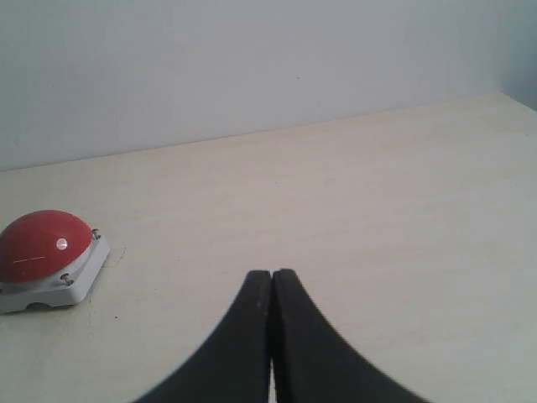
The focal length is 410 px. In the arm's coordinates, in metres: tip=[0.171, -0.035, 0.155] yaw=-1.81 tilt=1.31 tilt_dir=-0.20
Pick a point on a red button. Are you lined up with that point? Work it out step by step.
Red button: at (42, 243)
Going straight down, the gripper lands: below the picture
Error right in the picture: about -0.223 m
Error up in the picture: about 0.200 m
Picture right, in the arm's axes = (cos(yaw), sin(yaw)) = (cos(-1.81), sin(-1.81)) = (-0.237, -0.972)
Picture up, in the arm's axes = (-sin(yaw), cos(yaw)) = (0.972, -0.237)
Move = error right * picture right + error up * picture up = -0.223 * (-0.237, -0.972) + 0.200 * (0.972, -0.237) = (0.247, 0.169) m
Target = tip + move = (0.171, -0.035) + (0.247, 0.169) = (0.418, 0.134) m
Length of the move = sqrt(0.247^2 + 0.169^2) = 0.299 m
Lined up (within 0.02 m)? 0.299 >= 0.02, so no
